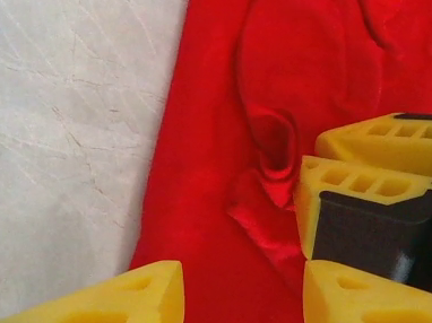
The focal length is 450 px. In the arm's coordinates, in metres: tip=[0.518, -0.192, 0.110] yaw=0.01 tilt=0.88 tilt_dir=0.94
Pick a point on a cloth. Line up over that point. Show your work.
Cloth: at (303, 47)
Spot straight below the gripper: (107, 254)
Offset right in the picture: about 0.083 m
Offset up in the picture: about 0.090 m
Picture right, in the arm's axes = (cos(yaw), sin(yaw)) = (cos(0.01), sin(0.01)) = (1.000, 0.010)
Picture up, in the arm's axes = (-sin(yaw), cos(yaw)) = (-0.010, 1.000)
Move = offset right * picture right + offset up * picture up = 0.083 * (1.000, 0.010) + 0.090 * (-0.010, 1.000) = (0.082, 0.091) m
Target = tip + move = (0.518, -0.192) + (0.082, 0.091) = (0.600, -0.101) m
Distance to move = sqrt(0.082^2 + 0.091^2) = 0.122 m
Lined up already (within 0.02 m)? 0.122 >= 0.02, so no
